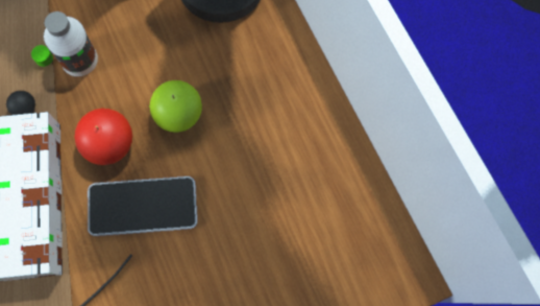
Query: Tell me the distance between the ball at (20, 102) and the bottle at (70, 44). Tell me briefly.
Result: About 4.5 inches apart.
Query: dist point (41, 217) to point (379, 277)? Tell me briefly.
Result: About 17.8 inches, straight-line.
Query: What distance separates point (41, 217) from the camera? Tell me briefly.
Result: Point (41, 217) sits about 27.6 inches away.
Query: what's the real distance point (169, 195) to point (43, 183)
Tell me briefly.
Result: 6.6 inches
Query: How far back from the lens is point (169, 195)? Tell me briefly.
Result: 30.5 inches.
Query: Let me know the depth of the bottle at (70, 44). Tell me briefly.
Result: It's about 28.8 inches away.
